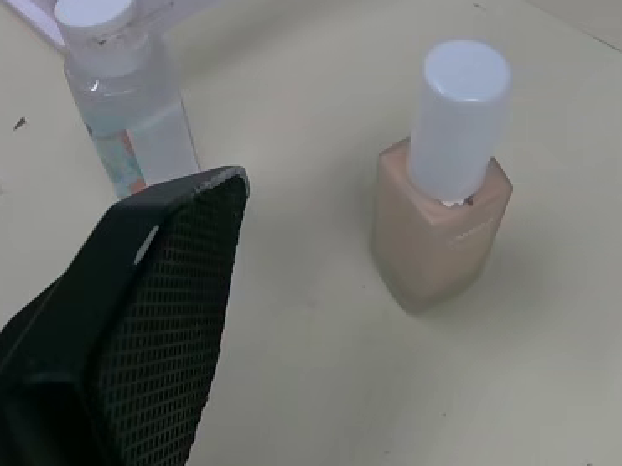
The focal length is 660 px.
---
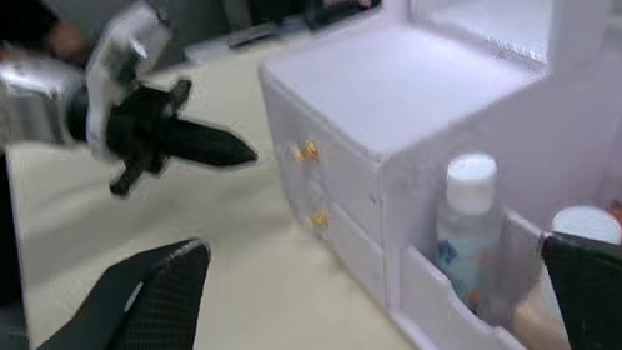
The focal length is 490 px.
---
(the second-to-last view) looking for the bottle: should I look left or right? left
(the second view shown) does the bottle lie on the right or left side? right
